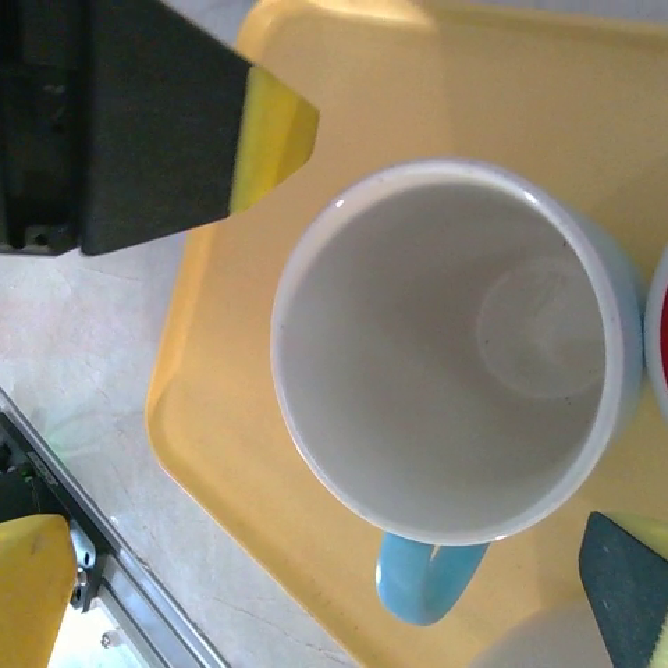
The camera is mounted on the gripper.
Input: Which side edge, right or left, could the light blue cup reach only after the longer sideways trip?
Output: Left
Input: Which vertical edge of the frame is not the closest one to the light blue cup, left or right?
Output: Left
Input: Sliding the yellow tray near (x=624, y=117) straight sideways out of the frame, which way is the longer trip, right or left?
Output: Left
